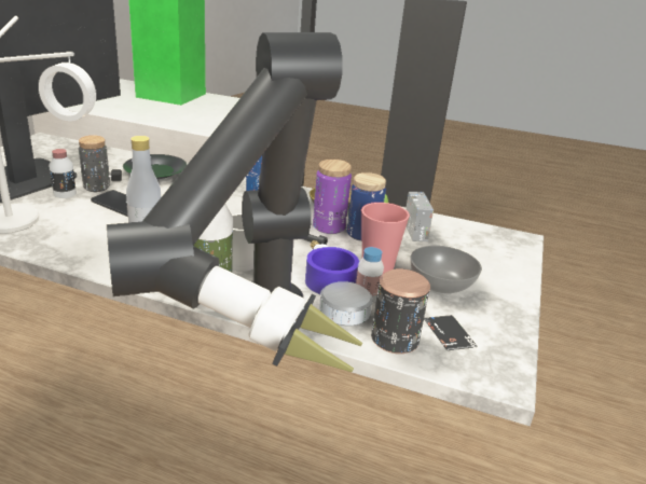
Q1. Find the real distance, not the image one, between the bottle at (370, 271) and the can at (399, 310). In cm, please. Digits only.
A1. 13.9

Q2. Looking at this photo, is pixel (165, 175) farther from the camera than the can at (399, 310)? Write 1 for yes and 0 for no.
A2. 1

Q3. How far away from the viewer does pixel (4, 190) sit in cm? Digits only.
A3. 113.1

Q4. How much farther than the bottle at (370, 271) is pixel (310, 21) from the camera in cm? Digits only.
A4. 128.5

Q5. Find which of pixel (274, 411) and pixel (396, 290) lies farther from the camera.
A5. pixel (274, 411)

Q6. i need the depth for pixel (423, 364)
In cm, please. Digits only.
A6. 88.9

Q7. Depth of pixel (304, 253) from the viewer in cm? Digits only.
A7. 115.2

